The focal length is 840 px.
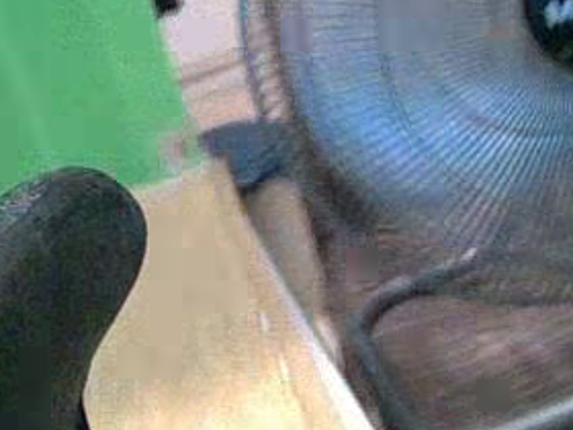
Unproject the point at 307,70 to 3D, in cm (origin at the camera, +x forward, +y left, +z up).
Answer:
(55.6, -1.4, 9.7)

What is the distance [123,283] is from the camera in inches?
3.88

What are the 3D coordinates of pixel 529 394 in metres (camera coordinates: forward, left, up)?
(0.650, -0.187, -0.138)

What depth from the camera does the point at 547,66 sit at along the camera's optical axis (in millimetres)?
536

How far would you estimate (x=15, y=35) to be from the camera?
1.480 feet

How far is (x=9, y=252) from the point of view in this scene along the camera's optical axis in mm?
77

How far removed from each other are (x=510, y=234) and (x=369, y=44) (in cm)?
18.5

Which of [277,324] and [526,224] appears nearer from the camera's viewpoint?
[277,324]

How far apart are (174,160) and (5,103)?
101 millimetres

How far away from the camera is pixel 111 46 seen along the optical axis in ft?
1.532

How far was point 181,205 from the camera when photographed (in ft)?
1.516

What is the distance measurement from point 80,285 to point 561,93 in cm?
51.5

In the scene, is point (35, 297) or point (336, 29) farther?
point (336, 29)

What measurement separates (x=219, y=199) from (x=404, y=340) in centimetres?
33.6

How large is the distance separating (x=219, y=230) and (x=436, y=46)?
206 mm

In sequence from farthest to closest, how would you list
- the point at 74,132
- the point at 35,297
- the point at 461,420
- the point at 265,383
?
the point at 461,420
the point at 74,132
the point at 265,383
the point at 35,297

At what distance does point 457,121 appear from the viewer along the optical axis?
56.4 cm

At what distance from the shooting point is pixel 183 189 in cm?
47.4

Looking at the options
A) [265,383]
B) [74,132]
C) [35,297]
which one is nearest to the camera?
[35,297]

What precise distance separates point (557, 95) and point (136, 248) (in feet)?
1.634

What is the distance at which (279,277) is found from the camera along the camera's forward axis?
0.384 m

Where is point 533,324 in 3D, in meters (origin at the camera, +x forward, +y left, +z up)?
(0.704, -0.207, -0.091)

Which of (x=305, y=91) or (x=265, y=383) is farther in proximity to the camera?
(x=305, y=91)
